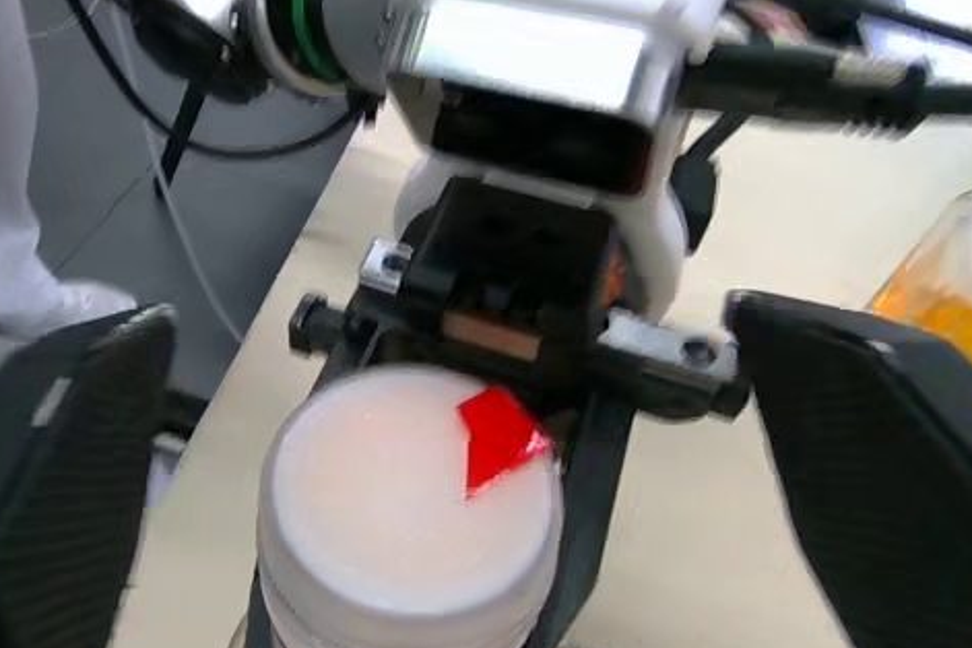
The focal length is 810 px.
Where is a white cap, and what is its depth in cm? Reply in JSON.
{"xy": [407, 587], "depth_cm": 9.2}
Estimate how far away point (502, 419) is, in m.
0.109
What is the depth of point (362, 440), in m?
0.105
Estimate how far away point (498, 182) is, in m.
0.158
